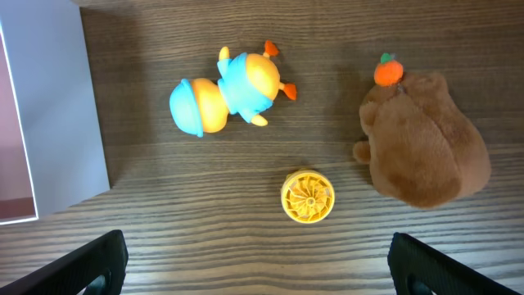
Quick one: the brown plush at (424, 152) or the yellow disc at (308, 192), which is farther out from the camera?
The yellow disc.

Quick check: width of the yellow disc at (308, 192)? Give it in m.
~0.050 metres.

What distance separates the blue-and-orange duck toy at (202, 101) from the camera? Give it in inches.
~9.0 inches.

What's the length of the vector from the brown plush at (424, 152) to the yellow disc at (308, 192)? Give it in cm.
~10.3 centimetres.

